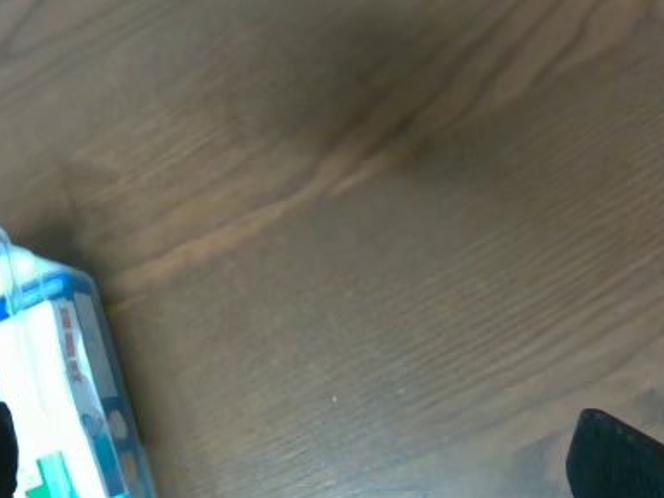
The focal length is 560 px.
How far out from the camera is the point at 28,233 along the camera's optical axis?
39.8cm

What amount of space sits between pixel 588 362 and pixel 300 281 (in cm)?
16.9

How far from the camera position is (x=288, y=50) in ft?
1.267

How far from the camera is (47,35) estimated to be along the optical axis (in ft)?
1.411

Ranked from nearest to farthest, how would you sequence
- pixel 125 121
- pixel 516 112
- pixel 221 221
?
pixel 516 112 < pixel 221 221 < pixel 125 121

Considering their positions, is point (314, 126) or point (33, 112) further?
point (33, 112)

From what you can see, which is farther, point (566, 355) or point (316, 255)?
point (316, 255)

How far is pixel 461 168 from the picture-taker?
0.348 metres

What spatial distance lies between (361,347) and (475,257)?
0.282 feet

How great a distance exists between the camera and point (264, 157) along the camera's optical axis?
0.374 metres

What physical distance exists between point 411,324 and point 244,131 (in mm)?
171

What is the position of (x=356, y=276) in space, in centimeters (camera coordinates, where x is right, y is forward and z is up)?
(1.4, 34.8, -1.7)

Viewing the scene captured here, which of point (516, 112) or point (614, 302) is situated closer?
point (614, 302)

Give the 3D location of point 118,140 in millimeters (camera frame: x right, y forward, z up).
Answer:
(-157, 399, 80)

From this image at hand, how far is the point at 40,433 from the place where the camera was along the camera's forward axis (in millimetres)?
302

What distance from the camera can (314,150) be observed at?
36.9cm

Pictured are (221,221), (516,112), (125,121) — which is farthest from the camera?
(125,121)

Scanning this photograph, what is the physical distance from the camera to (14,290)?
29.4 centimetres

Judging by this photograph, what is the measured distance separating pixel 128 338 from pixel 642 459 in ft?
1.124

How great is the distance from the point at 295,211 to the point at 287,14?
14.4cm

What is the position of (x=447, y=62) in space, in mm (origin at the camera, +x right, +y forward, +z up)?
(73, 362, 119)

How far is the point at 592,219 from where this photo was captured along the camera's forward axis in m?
0.328

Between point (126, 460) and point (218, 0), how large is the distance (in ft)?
1.057
